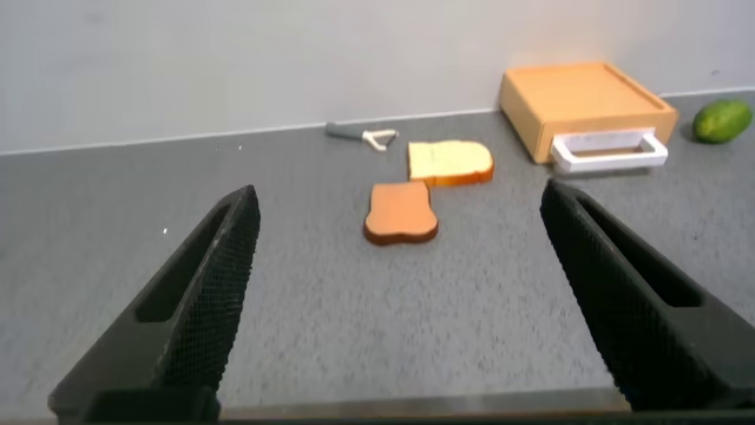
[request] how long is the white handle at pixel x=602, y=141
Answer in mm.
[reply] 154 mm
[request] Please tell me the depth of the white handle at pixel x=602, y=141 as seen from the camera. Answer in mm.
[reply] 575 mm
